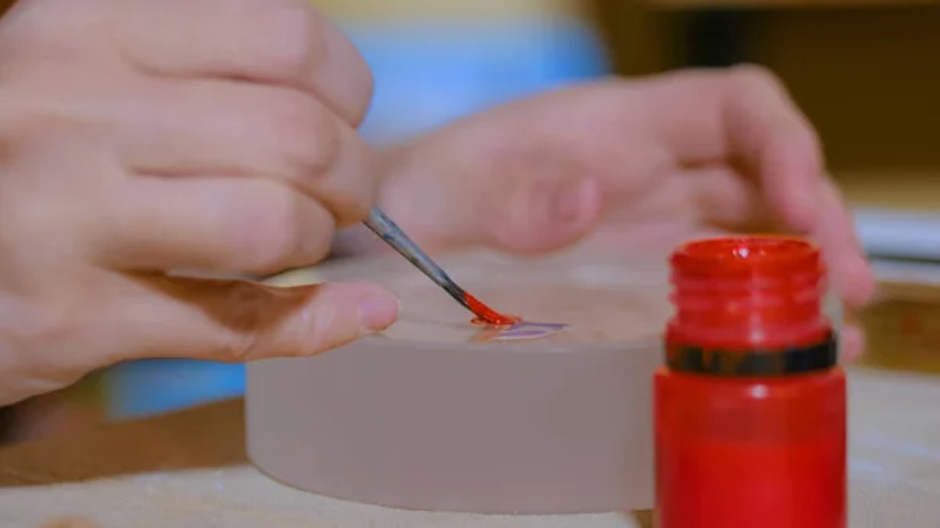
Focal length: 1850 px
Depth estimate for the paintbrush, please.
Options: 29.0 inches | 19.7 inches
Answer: 19.7 inches
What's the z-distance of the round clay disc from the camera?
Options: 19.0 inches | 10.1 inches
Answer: 19.0 inches
